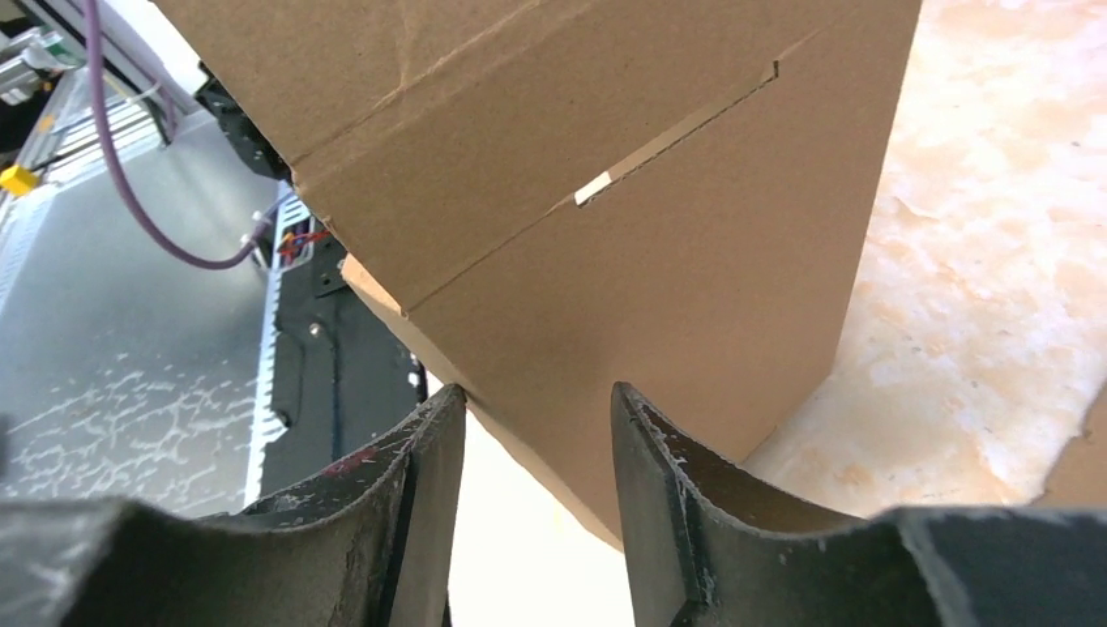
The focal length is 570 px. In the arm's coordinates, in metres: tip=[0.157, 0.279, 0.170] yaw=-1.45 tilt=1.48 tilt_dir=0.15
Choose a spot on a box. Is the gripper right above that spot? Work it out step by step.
Box: at (586, 166)
Going straight down, the gripper lands at: (538, 395)
Error right in the image ≈ 0.027 m
Error up in the image ≈ 0.023 m
Image right, in the arm's axes = (cos(yaw), sin(yaw)) = (cos(-1.45), sin(-1.45)) = (0.121, -0.993)
Image up, in the arm's axes = (-sin(yaw), cos(yaw)) = (0.993, 0.121)
Move = error right · image right + error up · image up = 0.027 · (0.121, -0.993) + 0.023 · (0.993, 0.121) = (0.026, -0.024) m
New position = tip + move = (0.157, 0.279) + (0.026, -0.024) = (0.183, 0.255) m
Distance to move = √(0.026² + (-0.024)²) = 0.035 m
Lined up (within 0.02 m)? 0.035 ≥ 0.02, so no
